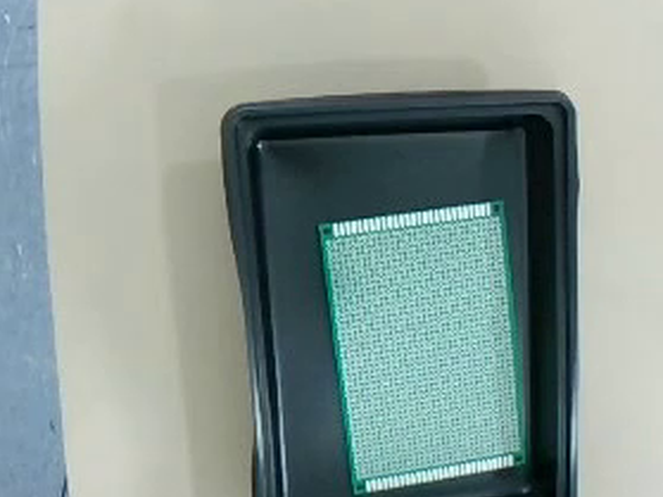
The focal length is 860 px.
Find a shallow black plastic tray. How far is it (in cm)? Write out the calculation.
Location: (307, 162)
Edges: (248, 338), (573, 313)
Size in the image = √((573 − 248)² + (338 − 313)²) = 326 px
Actual size ≈ 13.2 cm
Distance = focal length × actual size ÷ size in the image = 860 × 13.2 ÷ 326 = 34.8 cm
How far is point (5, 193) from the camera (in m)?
1.17
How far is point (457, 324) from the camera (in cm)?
36.1
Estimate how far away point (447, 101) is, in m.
0.31
